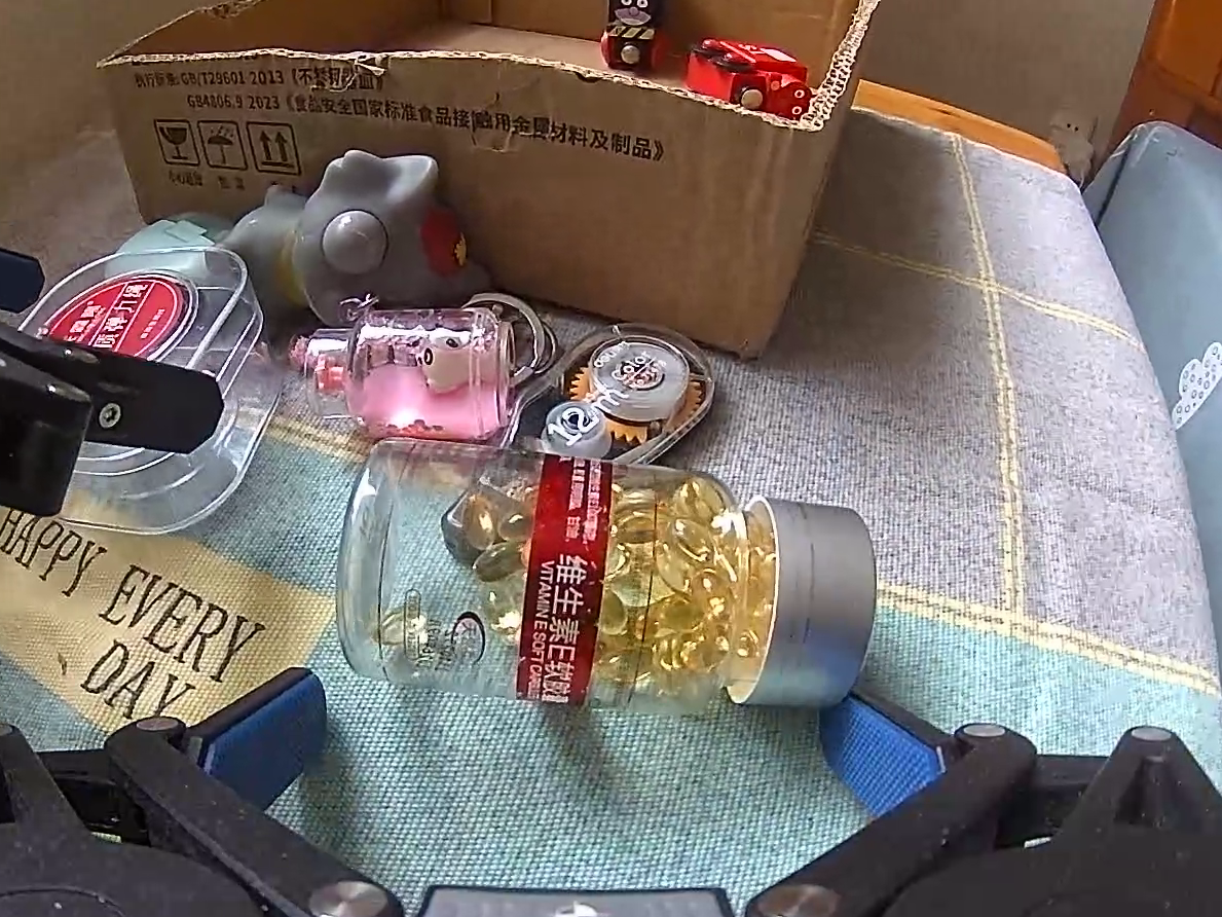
How far into the scene is the grey figurine at <375, 232>, counting from the camera?
=> 18.5 centimeters
How far into the scene is the red label at <576, 487>, counting from the camera?
=> 11.8 centimeters
How far into the scene is the cardboard box at <615, 194>, counting from the camera?
=> 18.9 centimeters
How far into the scene is the grey cap at <826, 552>, counting from the camera?
=> 11.7 centimeters
the red label at <576, 487>, width
=> 1.1 centimeters
Report the longest visible dimension of the red label at <576, 487>.
=> 3.8 centimeters
